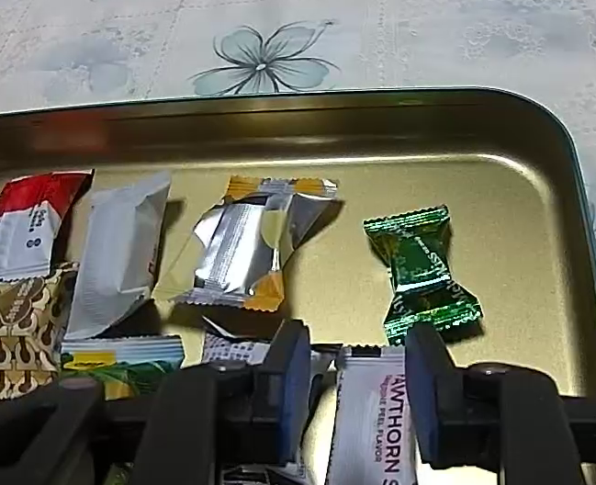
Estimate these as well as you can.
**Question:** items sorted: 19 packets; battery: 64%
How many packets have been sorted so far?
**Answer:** 19 packets

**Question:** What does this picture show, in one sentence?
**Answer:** A black two-fingered gripper reaches over a gold metal tray of individually wrapped snacks and candies, set on a pale floral cloth.

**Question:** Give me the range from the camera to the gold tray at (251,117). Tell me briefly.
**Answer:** I'd say 29.9 cm.

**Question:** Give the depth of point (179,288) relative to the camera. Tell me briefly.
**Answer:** Around 27.3 cm.

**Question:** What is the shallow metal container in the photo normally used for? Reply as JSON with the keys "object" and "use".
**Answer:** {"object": "metal tray", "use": "holding or serving small items"}

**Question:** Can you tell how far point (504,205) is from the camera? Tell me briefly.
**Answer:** Roughly 27.1 cm.

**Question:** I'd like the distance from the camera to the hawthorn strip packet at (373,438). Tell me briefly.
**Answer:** Close to 20.6 cm.

